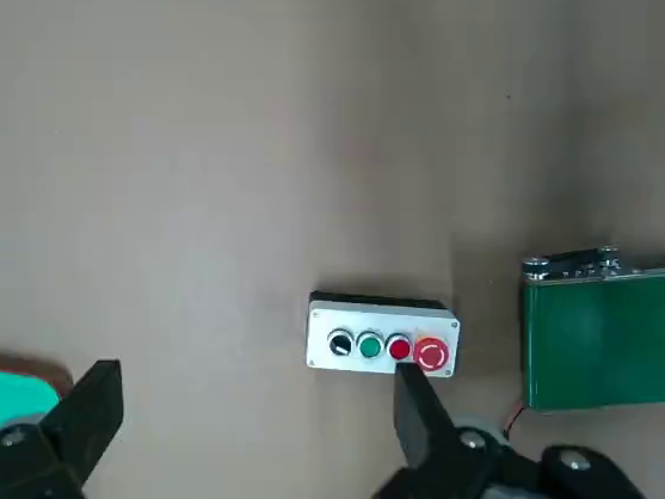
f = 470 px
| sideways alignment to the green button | 0.097 m to the right |
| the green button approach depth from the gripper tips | 0.350 m |
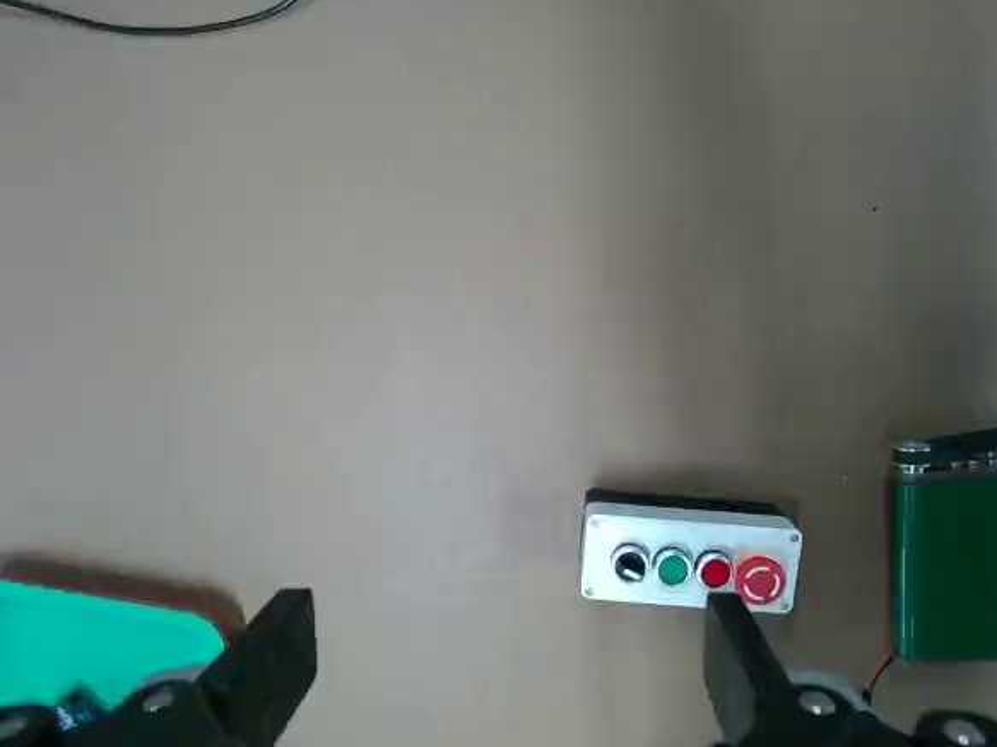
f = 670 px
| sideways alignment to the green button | 0.099 m to the right |
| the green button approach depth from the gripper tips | 0.346 m |
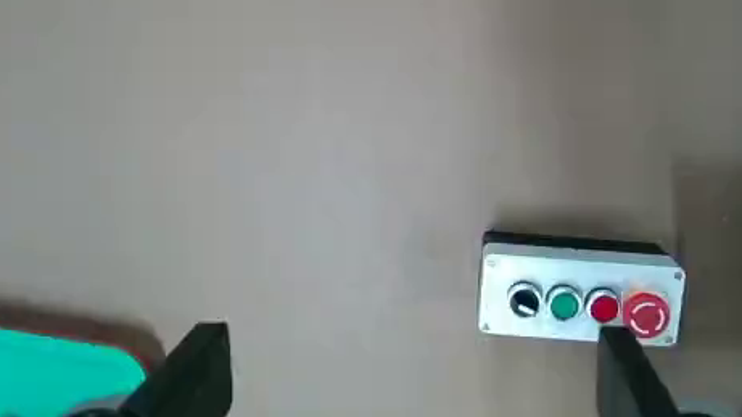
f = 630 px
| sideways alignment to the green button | 0.097 m to the right |
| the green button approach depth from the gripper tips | 0.350 m |
